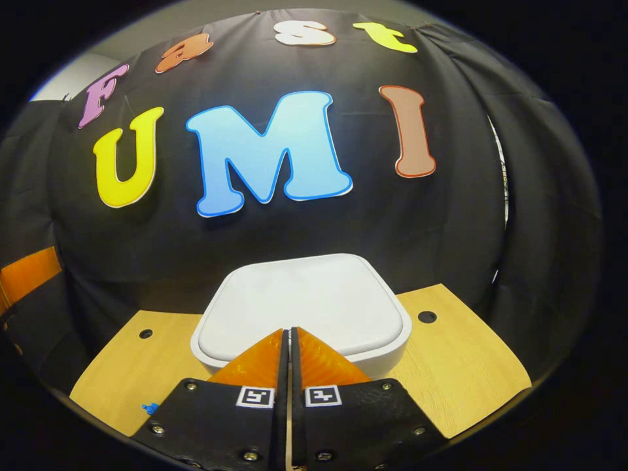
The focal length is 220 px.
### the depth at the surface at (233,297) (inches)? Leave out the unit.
8.5

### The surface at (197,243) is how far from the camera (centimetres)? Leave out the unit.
46.2

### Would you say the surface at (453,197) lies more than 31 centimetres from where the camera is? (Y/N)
Y

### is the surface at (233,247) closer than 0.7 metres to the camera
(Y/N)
Y

